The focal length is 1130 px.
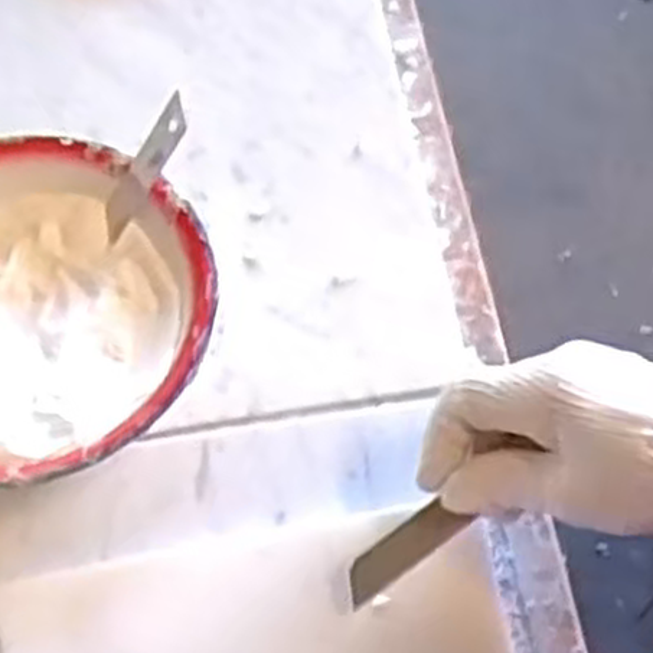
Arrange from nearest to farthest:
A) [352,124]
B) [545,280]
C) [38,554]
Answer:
[38,554] → [352,124] → [545,280]

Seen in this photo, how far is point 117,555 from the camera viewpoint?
1.675 feet

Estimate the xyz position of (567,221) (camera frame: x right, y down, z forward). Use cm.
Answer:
(35.8, -15.6, 166.6)

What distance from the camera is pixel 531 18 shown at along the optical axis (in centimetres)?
180.1

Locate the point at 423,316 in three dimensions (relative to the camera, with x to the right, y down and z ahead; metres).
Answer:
(0.050, -0.005, 0.578)

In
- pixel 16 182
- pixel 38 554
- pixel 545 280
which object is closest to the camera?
pixel 38 554

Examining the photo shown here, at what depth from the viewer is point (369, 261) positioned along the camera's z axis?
58.4cm

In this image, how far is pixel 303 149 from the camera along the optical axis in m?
0.615

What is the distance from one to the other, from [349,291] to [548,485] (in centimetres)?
17.1

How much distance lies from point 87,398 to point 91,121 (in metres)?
0.192

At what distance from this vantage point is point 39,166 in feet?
1.845

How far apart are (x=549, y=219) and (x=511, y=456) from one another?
1255mm

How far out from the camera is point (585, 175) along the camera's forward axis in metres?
1.682

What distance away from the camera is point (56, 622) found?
487 mm

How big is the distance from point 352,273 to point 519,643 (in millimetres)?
200

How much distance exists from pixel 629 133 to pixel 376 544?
4.421 ft

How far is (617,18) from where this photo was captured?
178.3 cm

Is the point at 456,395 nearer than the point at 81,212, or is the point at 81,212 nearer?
the point at 456,395

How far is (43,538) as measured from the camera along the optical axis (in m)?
0.517

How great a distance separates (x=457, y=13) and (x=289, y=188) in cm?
128.5

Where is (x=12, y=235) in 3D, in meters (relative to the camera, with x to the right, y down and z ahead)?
(-0.154, -0.045, 0.571)

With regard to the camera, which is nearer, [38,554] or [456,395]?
[456,395]

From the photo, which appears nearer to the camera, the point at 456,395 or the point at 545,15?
the point at 456,395
